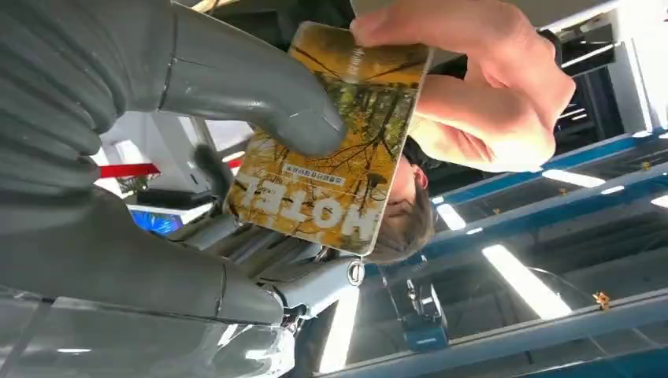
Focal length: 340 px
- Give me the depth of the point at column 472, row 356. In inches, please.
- Approx. 85.9 in.
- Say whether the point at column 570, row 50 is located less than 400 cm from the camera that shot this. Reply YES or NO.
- YES.
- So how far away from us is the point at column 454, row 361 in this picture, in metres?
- Approx. 2.201 m.
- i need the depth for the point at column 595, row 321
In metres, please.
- Approx. 2.029 m.
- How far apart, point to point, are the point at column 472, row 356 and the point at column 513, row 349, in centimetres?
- Approx. 25.9 cm.
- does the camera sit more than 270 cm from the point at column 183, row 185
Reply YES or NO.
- NO.
